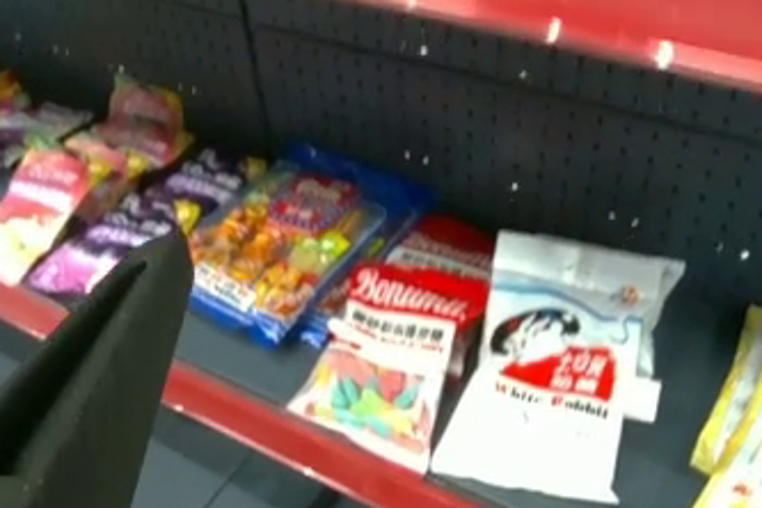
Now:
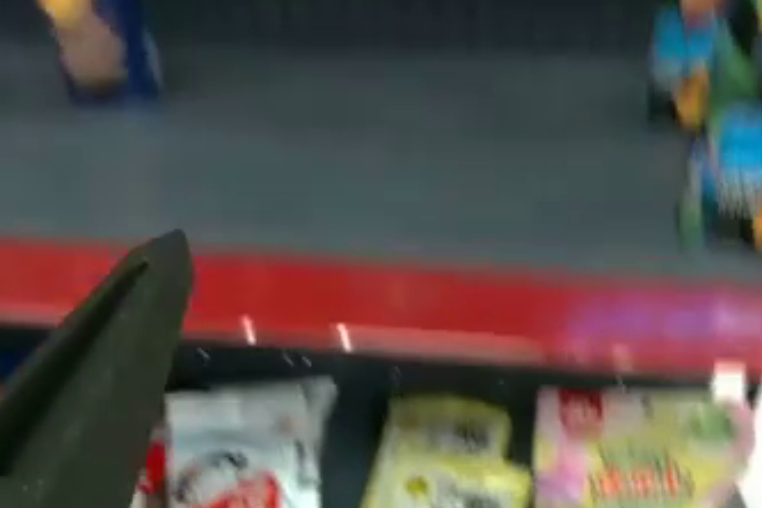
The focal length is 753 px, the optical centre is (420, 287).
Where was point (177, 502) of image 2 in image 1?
[491, 351]
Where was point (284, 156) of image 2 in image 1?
out of view
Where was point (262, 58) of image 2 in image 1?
out of view
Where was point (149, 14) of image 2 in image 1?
out of view
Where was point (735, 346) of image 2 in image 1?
out of view
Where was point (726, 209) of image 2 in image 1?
out of view
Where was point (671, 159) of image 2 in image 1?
out of view
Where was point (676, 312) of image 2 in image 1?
out of view
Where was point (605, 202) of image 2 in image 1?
out of view
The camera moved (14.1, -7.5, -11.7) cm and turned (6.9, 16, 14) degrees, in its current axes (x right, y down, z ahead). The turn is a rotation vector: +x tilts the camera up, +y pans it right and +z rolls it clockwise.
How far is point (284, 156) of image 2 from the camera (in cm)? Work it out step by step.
Same point in image 1: out of view, so can't triangulate
Depth: about 46.4 cm
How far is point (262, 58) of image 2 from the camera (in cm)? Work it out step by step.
Same point in image 1: out of view, so can't triangulate
Depth: about 61.7 cm
